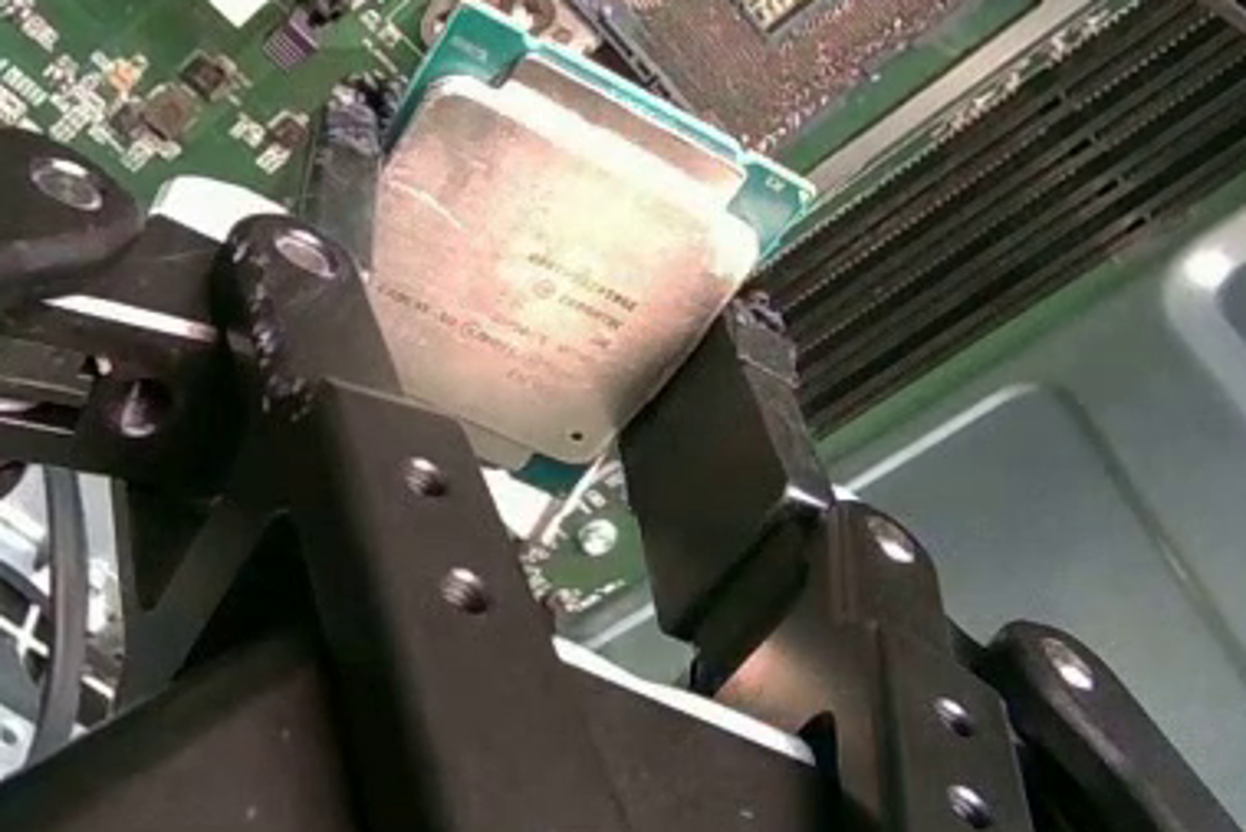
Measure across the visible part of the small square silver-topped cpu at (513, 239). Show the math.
Real size ~ 4.0 cm
Edge pixels: (378, 165), (698, 341)
Size in pixels = sqrt((698 - 378)**2 + (341 - 165)**2) = 365 px
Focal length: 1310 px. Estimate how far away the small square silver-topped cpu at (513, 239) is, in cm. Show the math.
Distance from the camera = focal length * real size / size in pixels = 1310 * 4.0 / 365 = 14.4 cm
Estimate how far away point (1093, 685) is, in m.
0.11
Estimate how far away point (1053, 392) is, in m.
0.23
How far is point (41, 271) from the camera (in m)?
0.10
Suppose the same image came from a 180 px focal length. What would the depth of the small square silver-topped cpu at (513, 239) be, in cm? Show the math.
Distance from the camera = focal length * real size / size in pixels = 180 * 4.0 / 365 = 2.0 cm
